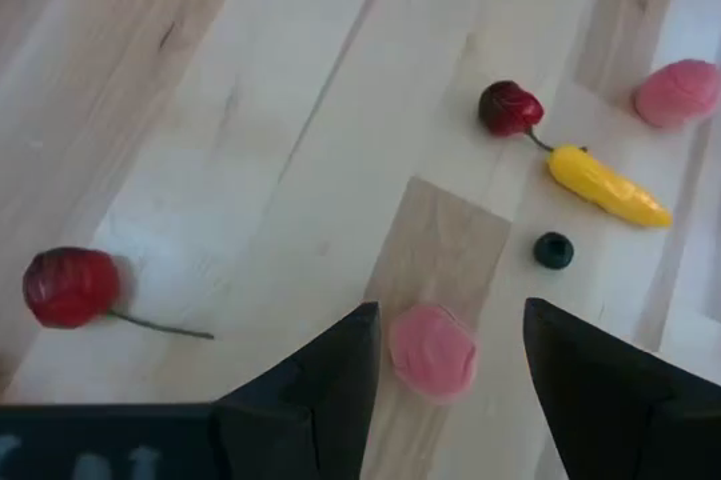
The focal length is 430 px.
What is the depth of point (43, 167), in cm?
13.3
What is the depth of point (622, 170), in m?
0.199
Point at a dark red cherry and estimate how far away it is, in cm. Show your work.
Position in the image: (510, 108)
Edge pixels: (481, 93), (532, 127)
Span in pixels = sqrt((532 - 481)^2 + (127 - 93)^2) = 61 px
Physical span: about 2.4 cm
Distance = focal length * physical span / span in pixels = 430 * 2.4 / 61 = 16.9 cm
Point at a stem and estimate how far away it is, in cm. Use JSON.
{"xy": [160, 328], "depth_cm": 13.8}
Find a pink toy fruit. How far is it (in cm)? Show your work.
Position in the image: (433, 350)
Edge pixels: (407, 309), (458, 394)
Span in pixels = sqrt((458 - 407)^2 + (394 - 309)^2) = 99 px
Physical span: about 3.5 cm
Distance = focal length * physical span / span in pixels = 430 * 3.5 / 99 = 15.2 cm
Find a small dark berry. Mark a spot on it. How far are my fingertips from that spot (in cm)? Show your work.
Where the fingertips would meet: pixel (450, 319), depth: about 11.0 cm
Small dark berry: pixel (553, 250), depth: about 17.7 cm
Forward = object depth - fingertip depth = 17.7 - 11.0 = 6.7 cm
Right of the fingertips: about 4.9 cm
Down from the fingertips: about -1.7 cm
Distance = sqrt(forward^2 + right^2 + down^2) = sqrt(6.7^2 + 4.9^2 + (-1.7)^2) = 8.5 cm
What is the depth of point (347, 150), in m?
0.162
